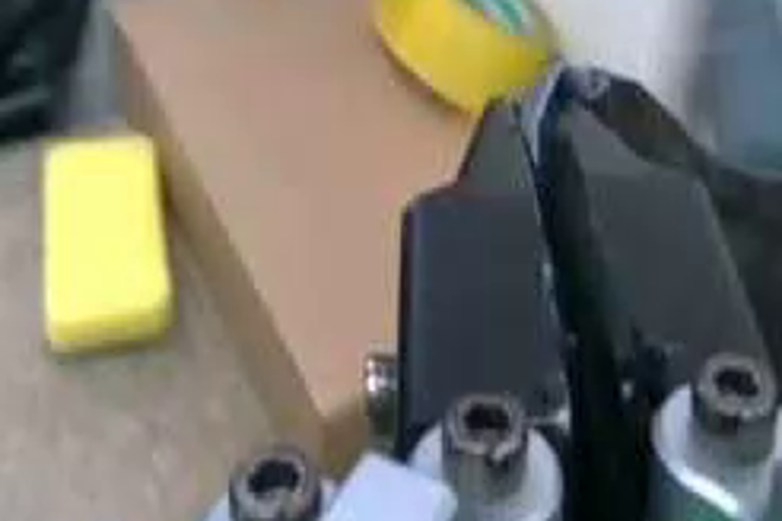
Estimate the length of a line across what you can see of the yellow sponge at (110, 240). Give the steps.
Real size ≈ 6.8 cm
Opposite edges: (41, 244), (168, 238)
Apparent size = √((168 − 41)² + (244 − 238)²) = 127 px
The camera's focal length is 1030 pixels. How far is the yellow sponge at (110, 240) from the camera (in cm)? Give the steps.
Distance = focal length × real size ÷ apparent size = 1030 × 6.8 ÷ 127 = 55.1 cm
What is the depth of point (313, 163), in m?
0.600
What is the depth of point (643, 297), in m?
0.103
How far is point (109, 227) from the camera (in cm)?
57.1
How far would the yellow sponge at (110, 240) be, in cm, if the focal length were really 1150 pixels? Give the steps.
Distance = focal length × real size ÷ apparent size = 1150 × 6.8 ÷ 127 = 61.6 cm
